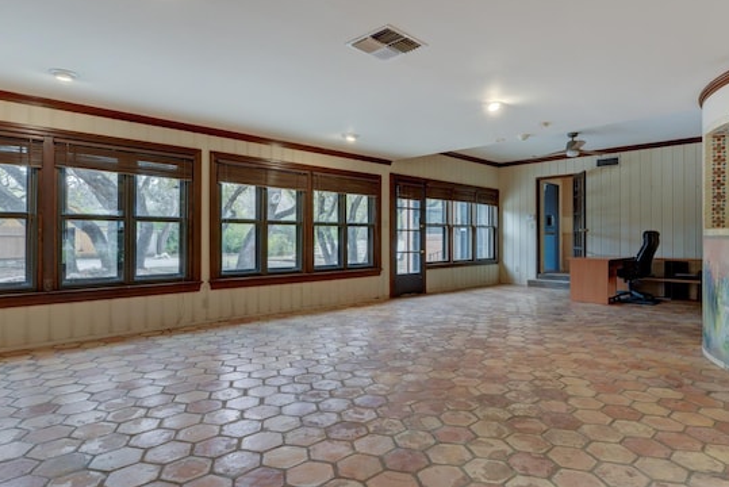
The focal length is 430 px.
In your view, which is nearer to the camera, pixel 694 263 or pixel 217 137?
pixel 217 137

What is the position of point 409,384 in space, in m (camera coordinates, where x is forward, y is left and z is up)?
(3.22, -0.34, -1.05)

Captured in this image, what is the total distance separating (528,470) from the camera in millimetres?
2031

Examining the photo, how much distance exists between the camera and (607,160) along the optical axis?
8137mm

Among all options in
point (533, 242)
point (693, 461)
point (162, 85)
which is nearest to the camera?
point (693, 461)

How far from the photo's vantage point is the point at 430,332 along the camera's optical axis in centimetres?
495

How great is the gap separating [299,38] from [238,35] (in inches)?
16.4

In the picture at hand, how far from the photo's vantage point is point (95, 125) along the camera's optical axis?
190 inches

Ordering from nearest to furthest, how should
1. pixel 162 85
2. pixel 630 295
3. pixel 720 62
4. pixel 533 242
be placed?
1. pixel 720 62
2. pixel 162 85
3. pixel 630 295
4. pixel 533 242

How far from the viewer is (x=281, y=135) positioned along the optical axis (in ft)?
19.8

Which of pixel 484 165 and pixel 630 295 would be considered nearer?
pixel 630 295

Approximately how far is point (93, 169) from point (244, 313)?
2.45 metres

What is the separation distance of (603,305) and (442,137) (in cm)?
370

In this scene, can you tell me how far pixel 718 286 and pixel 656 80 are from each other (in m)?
1.88

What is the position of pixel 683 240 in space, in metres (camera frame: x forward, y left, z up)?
(7.26, -5.57, 0.06)

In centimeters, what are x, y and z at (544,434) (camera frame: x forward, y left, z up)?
(237, -100, -106)

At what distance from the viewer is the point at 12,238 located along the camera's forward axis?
4477mm

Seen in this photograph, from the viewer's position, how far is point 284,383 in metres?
3.32

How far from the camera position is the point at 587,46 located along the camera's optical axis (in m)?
3.09

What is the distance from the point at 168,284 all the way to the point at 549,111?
192 inches

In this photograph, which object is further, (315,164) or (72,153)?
(315,164)

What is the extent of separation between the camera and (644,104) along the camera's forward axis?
14.5 feet

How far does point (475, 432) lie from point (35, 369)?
11.8 ft
